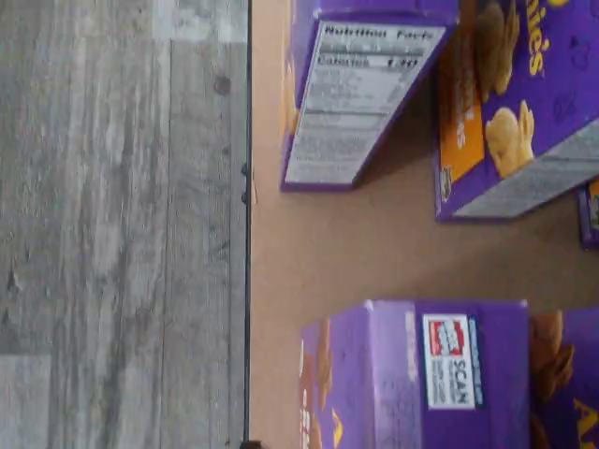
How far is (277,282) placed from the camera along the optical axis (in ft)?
1.176

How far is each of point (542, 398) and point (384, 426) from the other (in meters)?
0.126

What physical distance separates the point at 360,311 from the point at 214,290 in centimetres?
26.8

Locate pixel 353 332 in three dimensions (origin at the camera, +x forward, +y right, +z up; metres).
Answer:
(0.179, 0.015, -0.031)

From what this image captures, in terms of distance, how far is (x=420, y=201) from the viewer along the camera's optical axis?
1.237 feet

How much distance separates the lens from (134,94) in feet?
1.463

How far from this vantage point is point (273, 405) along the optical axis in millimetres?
343

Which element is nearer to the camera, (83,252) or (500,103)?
(500,103)

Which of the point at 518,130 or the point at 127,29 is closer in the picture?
the point at 518,130

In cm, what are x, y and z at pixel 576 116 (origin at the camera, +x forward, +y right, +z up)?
(21.9, 10.3, 4.6)

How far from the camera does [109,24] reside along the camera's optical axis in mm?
456

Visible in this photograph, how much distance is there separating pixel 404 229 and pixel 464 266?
0.046 metres

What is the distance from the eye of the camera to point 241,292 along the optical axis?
42.3 centimetres

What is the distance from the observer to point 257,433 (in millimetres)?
338

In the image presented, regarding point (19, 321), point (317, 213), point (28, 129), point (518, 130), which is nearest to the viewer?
point (518, 130)

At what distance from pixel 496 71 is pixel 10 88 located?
0.358 metres

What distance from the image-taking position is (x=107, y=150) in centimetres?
43.4

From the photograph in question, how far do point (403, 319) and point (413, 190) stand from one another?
9.14 inches

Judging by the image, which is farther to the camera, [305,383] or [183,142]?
[183,142]

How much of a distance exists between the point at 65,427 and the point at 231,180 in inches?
8.31

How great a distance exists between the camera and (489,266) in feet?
1.220

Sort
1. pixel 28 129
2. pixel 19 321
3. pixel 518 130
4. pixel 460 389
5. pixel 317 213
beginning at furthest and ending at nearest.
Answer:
pixel 28 129 > pixel 19 321 > pixel 317 213 > pixel 518 130 > pixel 460 389

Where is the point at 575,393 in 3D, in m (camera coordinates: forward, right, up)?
(0.221, 0.104, -0.062)
